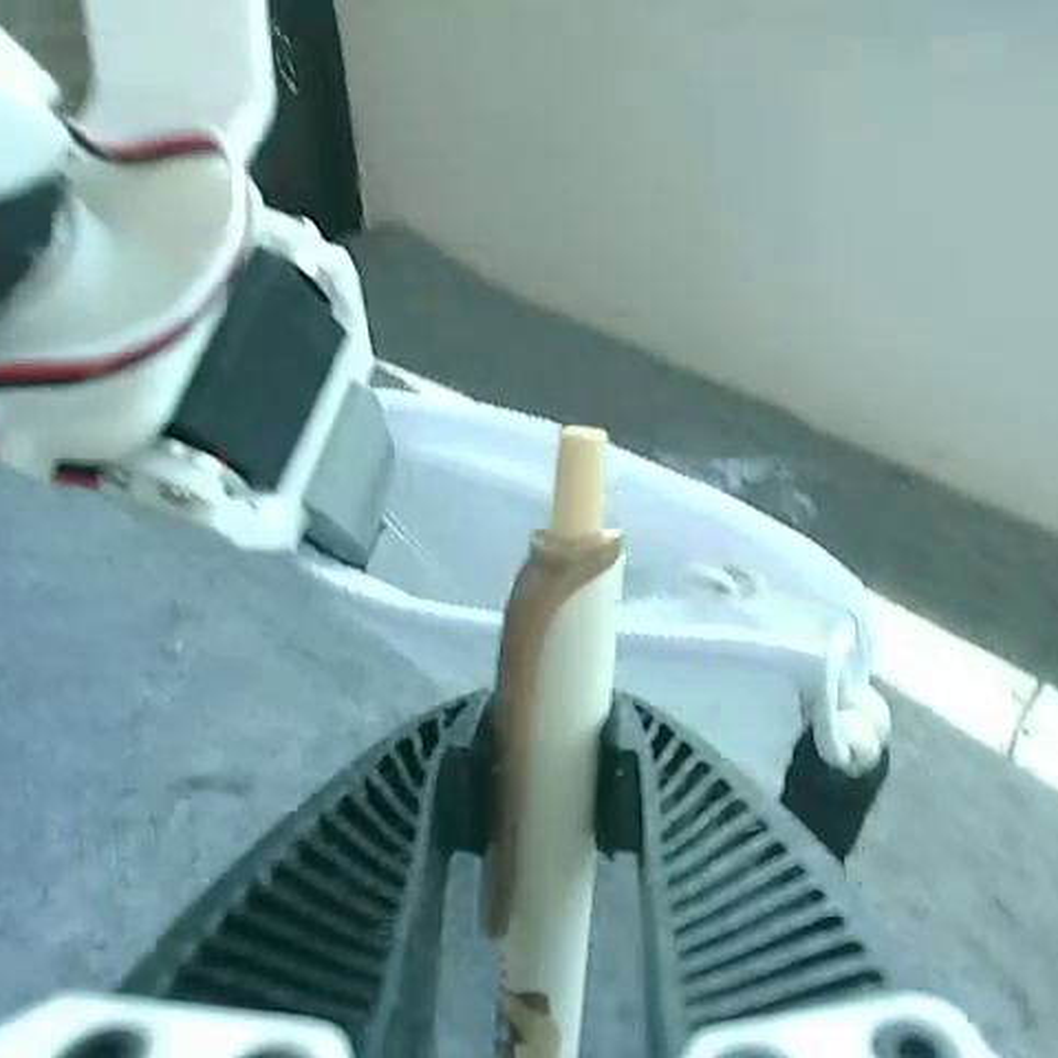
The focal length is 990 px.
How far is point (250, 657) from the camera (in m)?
0.408
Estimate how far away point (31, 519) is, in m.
0.473
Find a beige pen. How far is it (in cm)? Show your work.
Position in the image: (552, 596)
Opposite edges: (497, 738), (598, 747)
Size in pixels = √((598 − 497)² + (747 − 738)²) = 101 px
Physical size ≈ 1.2 cm
Distance from the camera = focal length × physical size ÷ size in pixels = 990 × 1.2 ÷ 101 = 11.8 cm
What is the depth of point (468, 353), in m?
0.607
